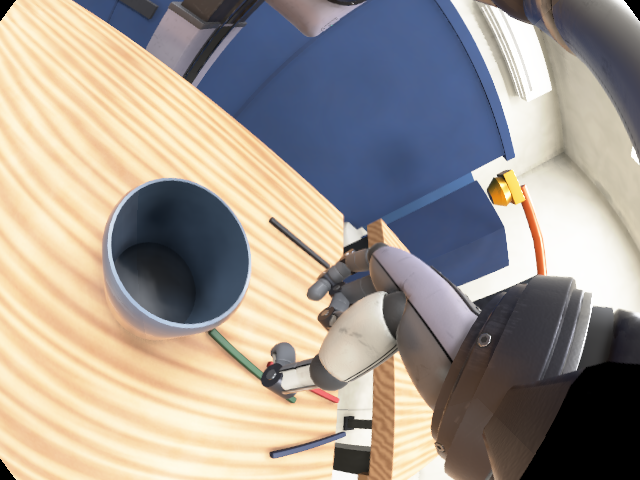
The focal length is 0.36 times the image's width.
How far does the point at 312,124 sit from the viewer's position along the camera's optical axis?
1086mm

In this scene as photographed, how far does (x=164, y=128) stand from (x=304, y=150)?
3.408ft

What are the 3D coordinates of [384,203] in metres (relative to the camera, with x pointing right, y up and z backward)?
(0.415, 0.235, -1.454)

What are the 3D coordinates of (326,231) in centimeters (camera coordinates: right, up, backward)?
(1.2, 1.6, -43.7)

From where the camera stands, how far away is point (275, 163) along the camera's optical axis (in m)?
0.398

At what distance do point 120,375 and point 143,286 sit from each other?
0.082m

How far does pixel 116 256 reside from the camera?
14.2cm

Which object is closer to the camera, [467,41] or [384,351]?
[384,351]

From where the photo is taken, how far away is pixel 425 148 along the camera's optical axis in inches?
44.08

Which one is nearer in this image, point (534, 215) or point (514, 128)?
point (534, 215)

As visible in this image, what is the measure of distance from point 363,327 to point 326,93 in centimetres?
113.6

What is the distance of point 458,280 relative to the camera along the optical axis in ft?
4.339

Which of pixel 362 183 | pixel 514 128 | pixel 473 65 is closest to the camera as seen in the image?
pixel 473 65

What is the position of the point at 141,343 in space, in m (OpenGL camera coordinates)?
(-0.150, -0.087, -0.143)

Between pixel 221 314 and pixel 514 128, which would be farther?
pixel 514 128

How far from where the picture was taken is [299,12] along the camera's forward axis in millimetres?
305

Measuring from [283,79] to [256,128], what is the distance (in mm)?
310

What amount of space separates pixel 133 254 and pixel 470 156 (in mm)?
1489

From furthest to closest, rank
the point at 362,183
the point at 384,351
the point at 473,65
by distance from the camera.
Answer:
1. the point at 362,183
2. the point at 473,65
3. the point at 384,351

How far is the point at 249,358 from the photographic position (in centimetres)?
21.8

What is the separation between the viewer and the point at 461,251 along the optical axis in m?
1.097

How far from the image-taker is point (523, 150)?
7.205 feet

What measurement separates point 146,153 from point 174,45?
337mm
